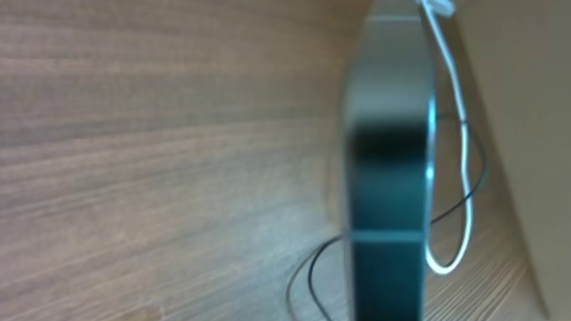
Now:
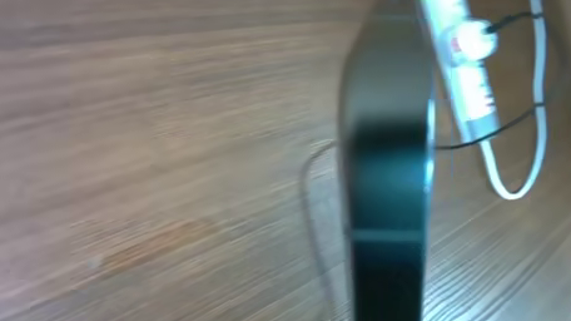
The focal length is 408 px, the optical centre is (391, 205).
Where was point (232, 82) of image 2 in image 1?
[179, 175]
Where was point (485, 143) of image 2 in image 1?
hidden
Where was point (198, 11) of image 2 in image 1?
[151, 113]
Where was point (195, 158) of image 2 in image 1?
[140, 249]
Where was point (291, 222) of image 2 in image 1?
[232, 307]
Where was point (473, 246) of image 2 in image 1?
hidden
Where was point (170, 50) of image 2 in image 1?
[122, 149]
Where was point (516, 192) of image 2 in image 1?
[447, 266]
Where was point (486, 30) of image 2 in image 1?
hidden
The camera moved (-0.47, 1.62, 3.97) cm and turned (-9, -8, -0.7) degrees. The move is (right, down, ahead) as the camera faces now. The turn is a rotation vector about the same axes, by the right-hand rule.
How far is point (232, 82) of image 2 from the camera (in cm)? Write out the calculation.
Match in image 1: (179, 175)
Lens distortion: small
Without the rotation = (179, 175) rotated by (9, 8, 0.7) degrees = (244, 111)
Shift in y = 111 − 82 = 29 px
Pixels from centre = 111 − 205 = -94 px
Depth = (focal length × move down − pixels from centre × move ahead) / shift = (408 × 1.62 − (-94) × 3.97) / 29 = (660.96 − (-373.18)) / 29 = 1034.14 / 29 = 35.7 cm
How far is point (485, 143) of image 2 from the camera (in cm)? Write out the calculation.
Match in image 1: hidden, so can't triangulate
Depth by eye ≈ 57.2 cm
